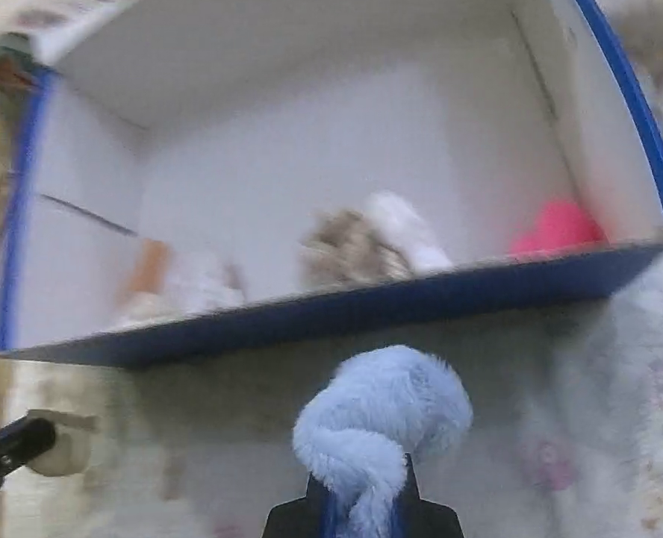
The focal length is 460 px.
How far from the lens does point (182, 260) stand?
1.065 feet

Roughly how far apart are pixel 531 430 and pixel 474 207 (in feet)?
0.42

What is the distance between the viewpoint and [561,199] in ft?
0.77

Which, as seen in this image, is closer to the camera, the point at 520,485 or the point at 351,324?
the point at 520,485

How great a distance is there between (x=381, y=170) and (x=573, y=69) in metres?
0.13

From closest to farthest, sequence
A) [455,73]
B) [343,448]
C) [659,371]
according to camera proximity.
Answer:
[343,448], [659,371], [455,73]

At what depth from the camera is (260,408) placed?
25.3 centimetres

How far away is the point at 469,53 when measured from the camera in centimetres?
28.2

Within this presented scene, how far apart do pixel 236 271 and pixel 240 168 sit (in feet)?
0.27

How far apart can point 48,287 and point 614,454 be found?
0.34 metres

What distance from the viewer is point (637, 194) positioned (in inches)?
5.51

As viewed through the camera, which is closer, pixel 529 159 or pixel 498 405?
pixel 498 405

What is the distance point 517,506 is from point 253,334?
149 mm

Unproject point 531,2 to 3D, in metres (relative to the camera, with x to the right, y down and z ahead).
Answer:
(0.118, -0.173, 0.233)

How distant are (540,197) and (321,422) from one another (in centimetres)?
19.5

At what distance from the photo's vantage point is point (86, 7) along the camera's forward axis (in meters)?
0.55

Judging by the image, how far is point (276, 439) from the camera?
24.0 centimetres

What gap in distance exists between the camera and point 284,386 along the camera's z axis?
25.5 cm

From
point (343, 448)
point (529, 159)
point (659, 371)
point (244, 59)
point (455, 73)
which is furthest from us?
point (244, 59)

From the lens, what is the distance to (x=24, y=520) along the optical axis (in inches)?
11.06

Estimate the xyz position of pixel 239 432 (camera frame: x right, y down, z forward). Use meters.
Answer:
(-0.055, 0.093, 0.251)

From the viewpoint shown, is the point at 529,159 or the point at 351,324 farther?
the point at 529,159

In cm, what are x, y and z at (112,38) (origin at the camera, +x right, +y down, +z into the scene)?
(-15.9, -17.5, 27.9)
